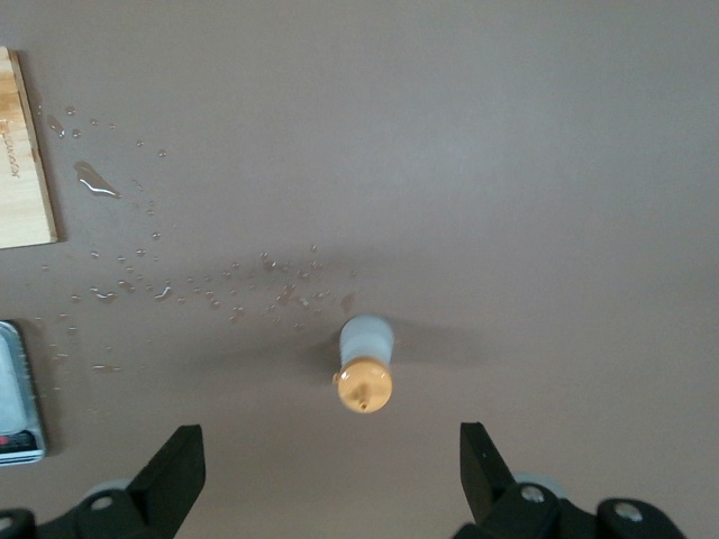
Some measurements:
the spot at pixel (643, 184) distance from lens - 547 millimetres.
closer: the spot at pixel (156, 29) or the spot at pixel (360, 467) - The spot at pixel (156, 29).
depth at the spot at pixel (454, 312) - 578 millimetres.
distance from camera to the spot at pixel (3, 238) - 556 millimetres.
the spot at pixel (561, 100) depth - 533 millimetres.
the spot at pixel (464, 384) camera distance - 593 millimetres.
